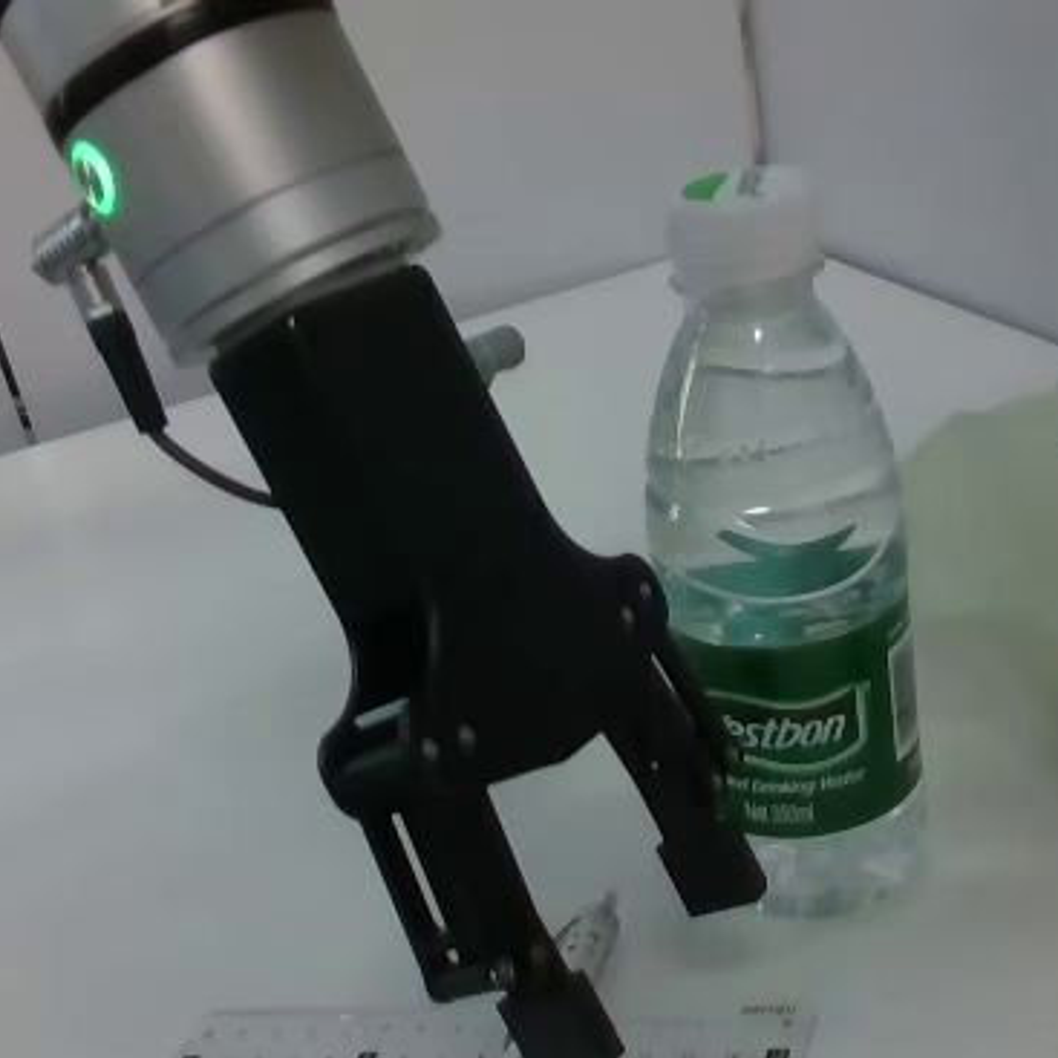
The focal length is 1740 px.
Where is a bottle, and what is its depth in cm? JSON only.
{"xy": [774, 531], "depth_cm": 38.5}
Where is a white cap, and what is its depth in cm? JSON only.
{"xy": [742, 223], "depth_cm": 35.9}
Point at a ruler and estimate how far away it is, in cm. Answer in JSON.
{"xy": [448, 1050], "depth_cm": 41.9}
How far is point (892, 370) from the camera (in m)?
0.759
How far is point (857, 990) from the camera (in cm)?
41.5
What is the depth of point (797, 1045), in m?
0.370
